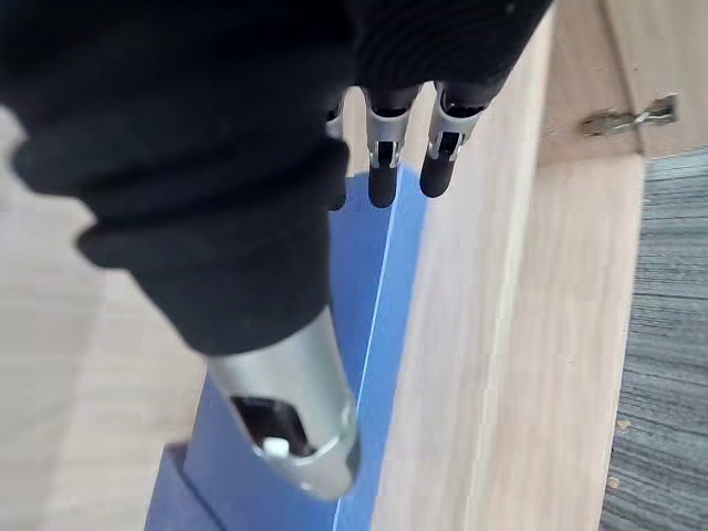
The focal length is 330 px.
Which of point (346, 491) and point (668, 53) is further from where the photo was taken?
point (668, 53)

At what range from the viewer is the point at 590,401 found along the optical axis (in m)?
0.477

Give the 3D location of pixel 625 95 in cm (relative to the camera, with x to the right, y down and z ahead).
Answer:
(34.3, -22.1, 40.3)

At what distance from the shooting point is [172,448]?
39.8 centimetres

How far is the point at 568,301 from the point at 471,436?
0.441 m

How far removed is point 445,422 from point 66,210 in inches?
15.89

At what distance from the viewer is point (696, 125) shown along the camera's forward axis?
0.433 metres

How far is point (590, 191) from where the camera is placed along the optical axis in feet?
1.751

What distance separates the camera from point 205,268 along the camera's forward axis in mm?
46

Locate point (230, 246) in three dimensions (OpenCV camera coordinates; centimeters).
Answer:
(-1.5, -0.4, 4.5)

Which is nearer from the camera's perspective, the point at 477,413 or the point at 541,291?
the point at 477,413

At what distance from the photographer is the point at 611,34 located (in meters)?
0.332

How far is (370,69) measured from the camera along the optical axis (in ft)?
0.202

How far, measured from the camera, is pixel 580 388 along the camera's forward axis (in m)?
0.488

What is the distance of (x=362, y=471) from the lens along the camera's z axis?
0.214m

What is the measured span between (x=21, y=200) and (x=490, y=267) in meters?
0.421

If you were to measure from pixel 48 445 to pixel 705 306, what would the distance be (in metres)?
0.827

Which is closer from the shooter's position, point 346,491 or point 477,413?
point 346,491

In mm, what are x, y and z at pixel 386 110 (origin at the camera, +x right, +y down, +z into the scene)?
(16, -62, 123)

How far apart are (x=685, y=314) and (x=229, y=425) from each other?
0.620 metres

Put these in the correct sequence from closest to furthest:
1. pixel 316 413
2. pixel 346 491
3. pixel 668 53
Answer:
pixel 316 413
pixel 346 491
pixel 668 53

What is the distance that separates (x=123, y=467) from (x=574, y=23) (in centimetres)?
67.9

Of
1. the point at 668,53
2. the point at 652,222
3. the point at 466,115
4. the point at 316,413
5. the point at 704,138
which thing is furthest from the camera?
the point at 652,222
